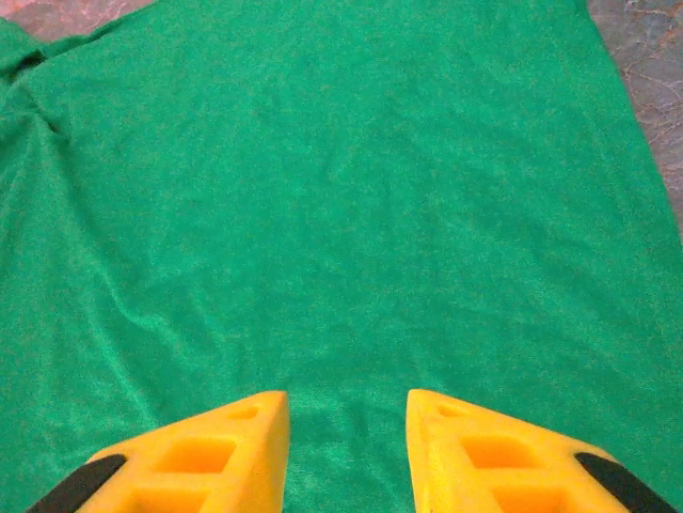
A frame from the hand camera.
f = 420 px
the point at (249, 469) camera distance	60 mm
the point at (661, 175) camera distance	186 mm
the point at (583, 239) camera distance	188 mm
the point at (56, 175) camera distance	324 mm
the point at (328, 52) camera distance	274 mm
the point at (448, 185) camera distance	218 mm
